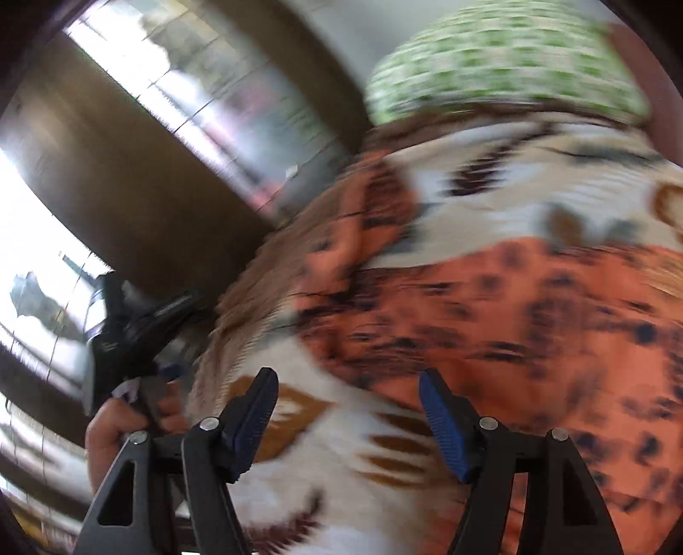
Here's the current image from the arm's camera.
Which is the more faraway one, the surface at (338, 244) or the surface at (404, 87)?
the surface at (404, 87)
Tell me: the surface at (284, 140) or the surface at (511, 158), which is nearer the camera?
the surface at (511, 158)
Say the depth of the surface at (481, 231). Measure in millimeters. A rough figure will do.
217 millimeters
What is the distance between the camera and the surface at (195, 213) (millimeters)? A rough figure will do.
634 millimeters
Could you tell me how far apart the surface at (284, 140) and the surface at (481, 231) really are (millimeters)? A rough figure will do.
738 millimeters
Please report the distance between the lens and the surface at (263, 218). Measure in millimeters. A rough figure will do.
768 millimeters
Straight-line distance, the surface at (263, 218) to the surface at (511, 158) (millimeters)? A rough figure will do.
709 millimeters
